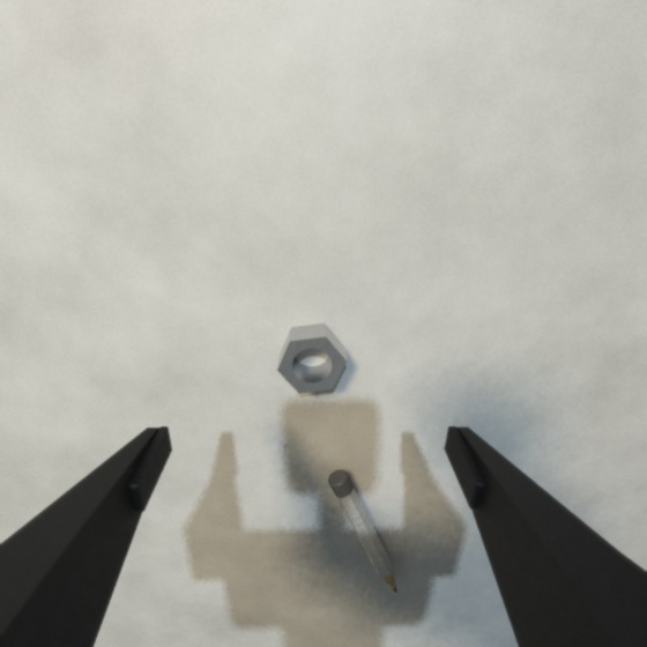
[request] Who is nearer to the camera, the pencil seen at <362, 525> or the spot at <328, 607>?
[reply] The pencil seen at <362, 525>.
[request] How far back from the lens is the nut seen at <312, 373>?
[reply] 17.4 cm.
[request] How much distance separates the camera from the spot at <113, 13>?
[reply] 12.4 cm.
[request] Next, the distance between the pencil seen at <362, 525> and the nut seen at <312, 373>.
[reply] 9.7 cm.
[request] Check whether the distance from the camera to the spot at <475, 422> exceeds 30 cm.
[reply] No.
